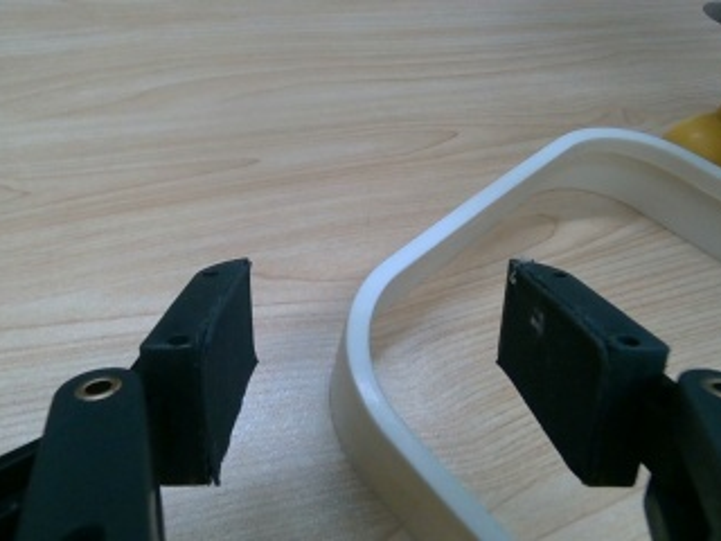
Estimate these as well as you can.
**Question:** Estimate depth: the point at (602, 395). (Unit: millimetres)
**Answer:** 73

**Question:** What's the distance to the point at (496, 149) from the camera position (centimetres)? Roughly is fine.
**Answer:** 24

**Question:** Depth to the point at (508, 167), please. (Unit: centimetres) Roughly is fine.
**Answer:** 23

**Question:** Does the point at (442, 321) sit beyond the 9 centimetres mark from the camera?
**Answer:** yes

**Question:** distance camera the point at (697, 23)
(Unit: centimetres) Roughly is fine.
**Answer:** 36

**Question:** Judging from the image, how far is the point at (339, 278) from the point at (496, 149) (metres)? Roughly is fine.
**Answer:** 0.11

